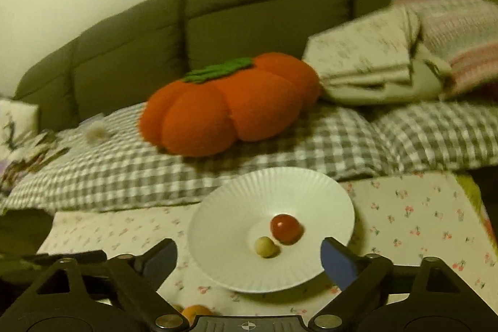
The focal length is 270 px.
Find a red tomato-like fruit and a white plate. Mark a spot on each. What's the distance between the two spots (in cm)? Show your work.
Red tomato-like fruit: pixel (286, 228), depth ≈ 33.8 cm
White plate: pixel (235, 215), depth ≈ 39.3 cm
Gap across the image ≈ 6.7 cm
Depth gap = 39.3 − 33.8 = 5.5 cm
Distance = √(gap across the image² + depth gap²) = √(6.7² + 5.5²) = 8.7 cm
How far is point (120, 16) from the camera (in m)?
0.928
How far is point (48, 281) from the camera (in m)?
0.066
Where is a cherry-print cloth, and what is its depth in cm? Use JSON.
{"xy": [409, 218], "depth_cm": 31.8}
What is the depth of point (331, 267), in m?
0.111
